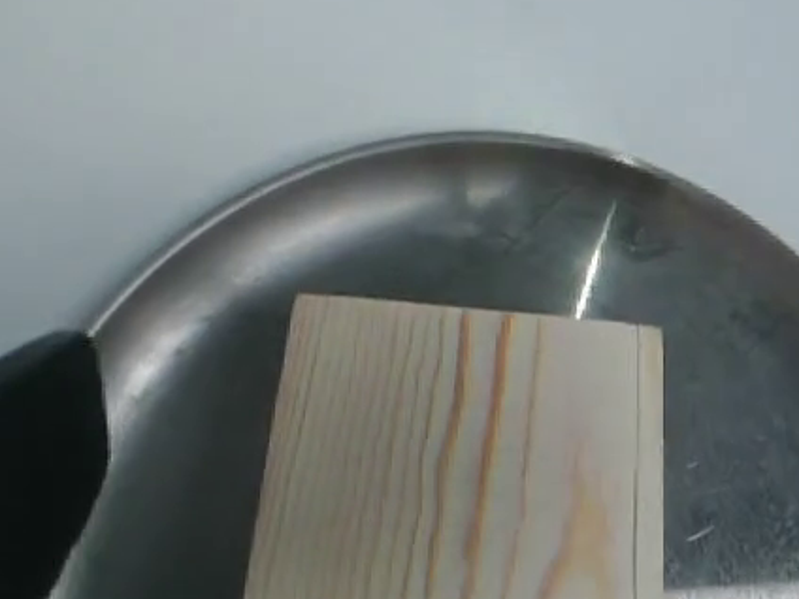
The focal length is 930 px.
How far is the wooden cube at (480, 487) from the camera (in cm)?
17.8
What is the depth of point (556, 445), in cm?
18.2
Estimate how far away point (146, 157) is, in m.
0.288
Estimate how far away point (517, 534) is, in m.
0.175
